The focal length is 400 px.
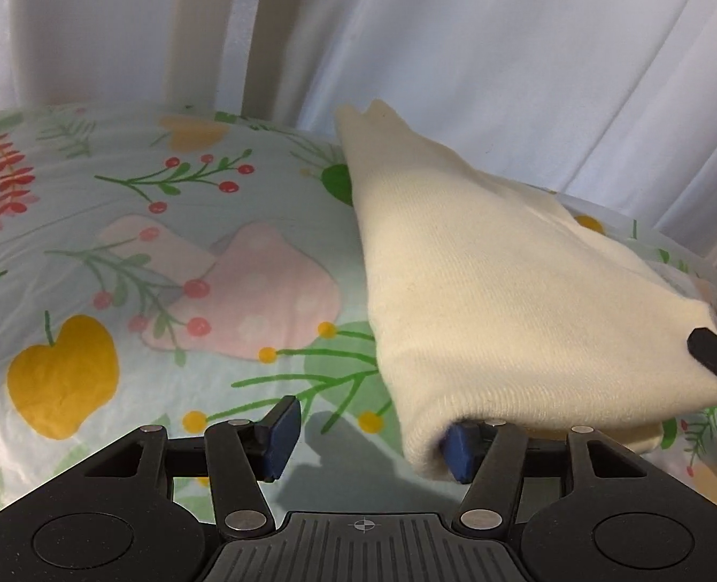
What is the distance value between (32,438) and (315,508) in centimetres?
13.1

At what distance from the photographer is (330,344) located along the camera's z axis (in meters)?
0.19

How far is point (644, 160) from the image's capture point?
397 millimetres

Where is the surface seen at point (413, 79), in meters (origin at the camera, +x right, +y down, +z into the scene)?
(0.053, -0.209, 0.353)

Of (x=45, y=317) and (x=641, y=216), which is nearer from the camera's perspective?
(x=45, y=317)

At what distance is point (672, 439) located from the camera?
0.723 feet

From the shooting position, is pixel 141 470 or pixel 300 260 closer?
pixel 141 470

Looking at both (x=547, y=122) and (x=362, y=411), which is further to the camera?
(x=547, y=122)

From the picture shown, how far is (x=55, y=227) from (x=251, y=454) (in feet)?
0.70

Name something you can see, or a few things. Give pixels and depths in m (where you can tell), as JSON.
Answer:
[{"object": "pale floral-print cloth", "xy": [94, 286], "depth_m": 0.183}, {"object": "floral sheet", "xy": [68, 254], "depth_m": 0.189}, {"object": "folded cream garment", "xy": [495, 297]}]

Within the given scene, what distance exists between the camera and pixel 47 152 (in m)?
0.23

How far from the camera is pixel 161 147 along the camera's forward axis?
0.874 feet

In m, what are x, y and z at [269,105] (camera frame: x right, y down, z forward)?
(-0.087, -0.183, 0.356)

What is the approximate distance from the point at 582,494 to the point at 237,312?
16.9 cm

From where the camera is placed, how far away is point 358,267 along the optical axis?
234mm

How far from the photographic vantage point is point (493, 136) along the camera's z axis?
1.334ft

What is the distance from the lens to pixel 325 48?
1.045 feet
